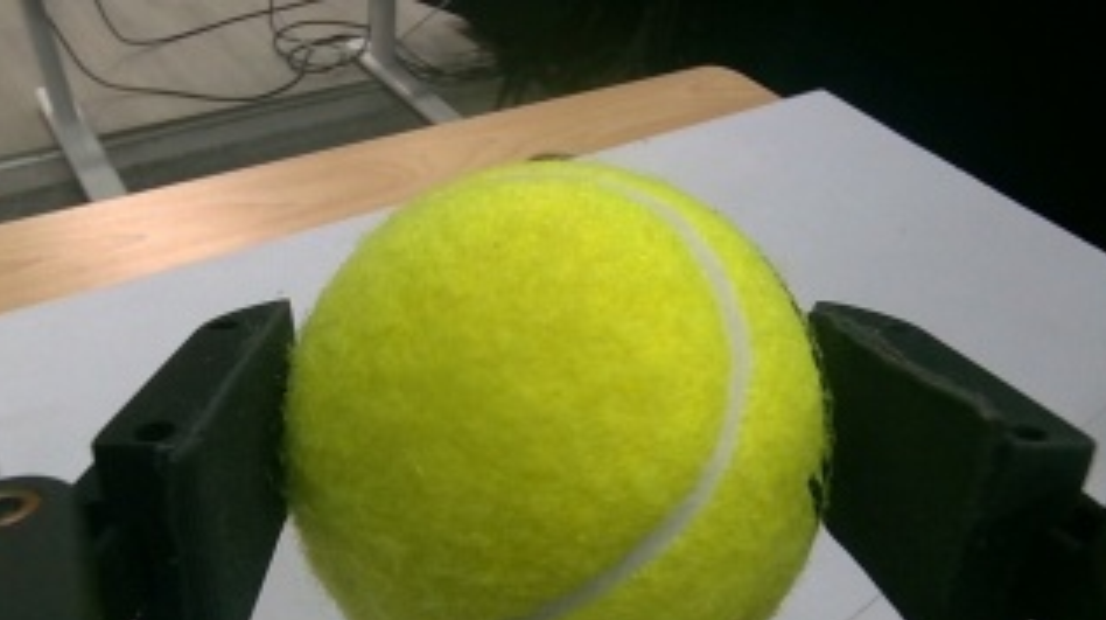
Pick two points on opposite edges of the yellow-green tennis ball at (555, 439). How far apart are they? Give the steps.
True size ≈ 6.5 cm
Endpoints: (288, 439), (824, 439)
Size in the image = 824 − 288 = 536 px
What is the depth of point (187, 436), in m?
0.076
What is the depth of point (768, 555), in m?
0.083
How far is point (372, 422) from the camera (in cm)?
8.5
